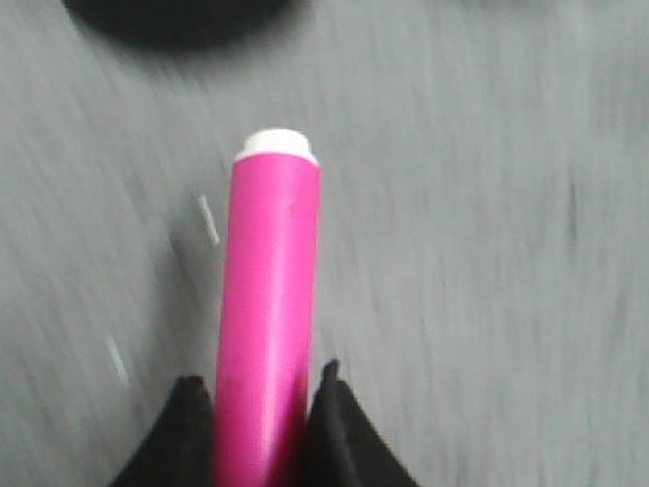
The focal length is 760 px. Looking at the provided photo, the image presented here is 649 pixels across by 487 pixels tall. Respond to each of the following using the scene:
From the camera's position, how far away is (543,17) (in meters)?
0.244

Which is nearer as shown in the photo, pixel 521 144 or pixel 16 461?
pixel 16 461

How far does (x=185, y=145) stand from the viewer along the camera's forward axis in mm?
216

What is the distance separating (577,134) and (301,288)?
0.145m

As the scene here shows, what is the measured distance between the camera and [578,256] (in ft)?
0.712

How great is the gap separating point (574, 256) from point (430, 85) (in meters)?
0.065

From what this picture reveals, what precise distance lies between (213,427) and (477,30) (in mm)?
177

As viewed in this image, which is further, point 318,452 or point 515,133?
point 515,133

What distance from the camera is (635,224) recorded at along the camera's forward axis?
0.223 meters

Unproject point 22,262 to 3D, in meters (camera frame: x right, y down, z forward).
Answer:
(-0.081, 0.005, 0.199)

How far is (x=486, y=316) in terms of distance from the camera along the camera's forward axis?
0.682 ft

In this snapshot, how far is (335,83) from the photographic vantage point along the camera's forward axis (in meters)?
0.228

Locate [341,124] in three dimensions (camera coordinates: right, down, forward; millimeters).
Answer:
(5, -35, 224)

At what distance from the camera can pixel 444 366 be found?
20.2 centimetres

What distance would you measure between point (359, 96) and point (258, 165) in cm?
11.6

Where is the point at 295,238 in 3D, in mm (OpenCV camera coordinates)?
(-5, -1, 117)

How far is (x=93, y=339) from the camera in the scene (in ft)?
0.635

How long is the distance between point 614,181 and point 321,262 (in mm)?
89

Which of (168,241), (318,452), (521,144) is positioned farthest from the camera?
(521,144)

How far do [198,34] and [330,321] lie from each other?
92 mm

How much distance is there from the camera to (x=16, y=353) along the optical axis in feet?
0.623

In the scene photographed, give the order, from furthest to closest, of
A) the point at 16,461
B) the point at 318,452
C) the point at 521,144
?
the point at 521,144, the point at 16,461, the point at 318,452

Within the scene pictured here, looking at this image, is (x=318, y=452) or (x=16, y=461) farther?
(x=16, y=461)
